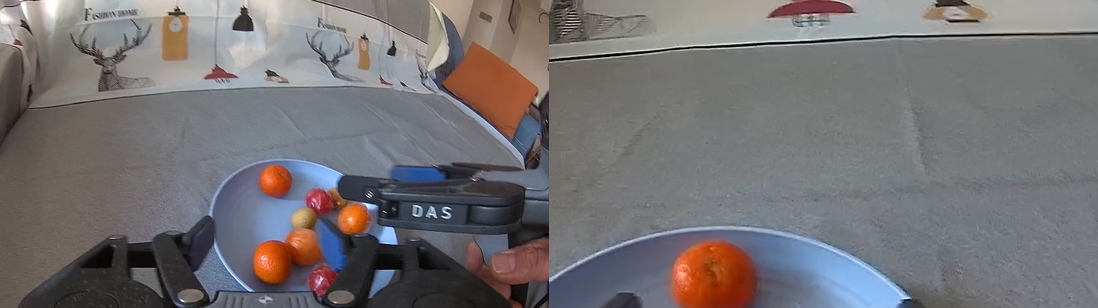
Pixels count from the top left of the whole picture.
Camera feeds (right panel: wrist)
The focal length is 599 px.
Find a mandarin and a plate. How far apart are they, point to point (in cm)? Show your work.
Mandarin: at (715, 280), depth ~ 25.9 cm
Plate: at (840, 262), depth ~ 26.7 cm
Gap in the image plane ~ 5.6 cm
Depth gap = 26.7 - 25.9 = 0.8 cm
Distance = sqrt(gap in the image plane**2 + depth gap**2) = sqrt(5.6**2 + 0.8**2) = 5.7 cm
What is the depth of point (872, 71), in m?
0.46
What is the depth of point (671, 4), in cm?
58.9
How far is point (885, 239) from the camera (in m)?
0.31
